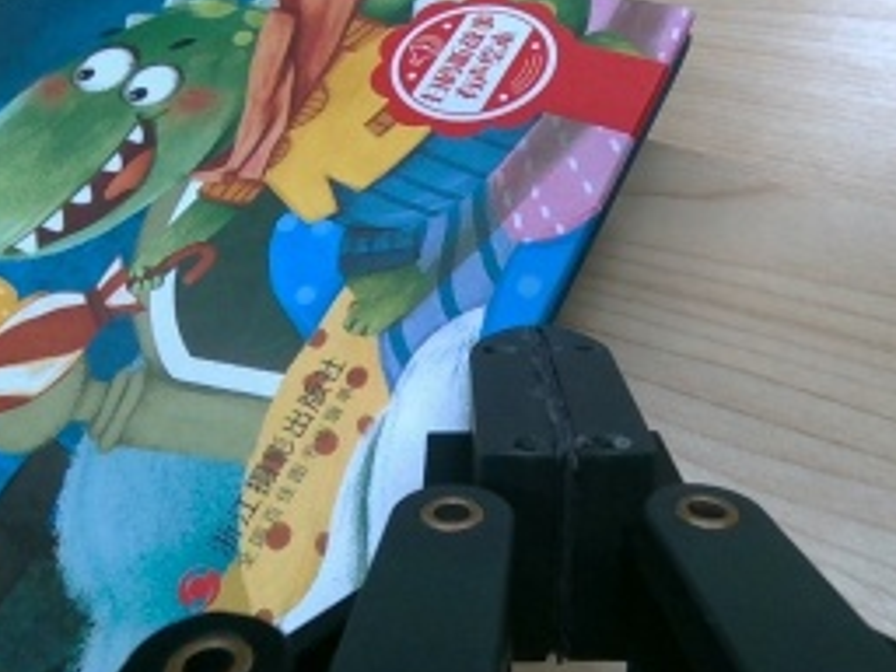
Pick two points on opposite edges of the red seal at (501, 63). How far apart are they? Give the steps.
Actual size ≈ 4.9 cm
Edge pixels: (379, 66), (652, 61)
Size in pixels = √((652 - 379)² + (66 - 61)²) = 273 px
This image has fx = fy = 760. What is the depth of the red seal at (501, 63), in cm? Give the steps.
Depth = focal length × actual size / size in pixels = 760 × 4.9 / 273 = 13.6 cm
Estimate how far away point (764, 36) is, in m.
0.174
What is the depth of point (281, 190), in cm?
12.4
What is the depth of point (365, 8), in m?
0.153
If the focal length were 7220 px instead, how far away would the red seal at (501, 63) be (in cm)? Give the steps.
Depth = focal length × actual size / size in pixels = 7220 × 4.9 / 273 = 129.6 cm
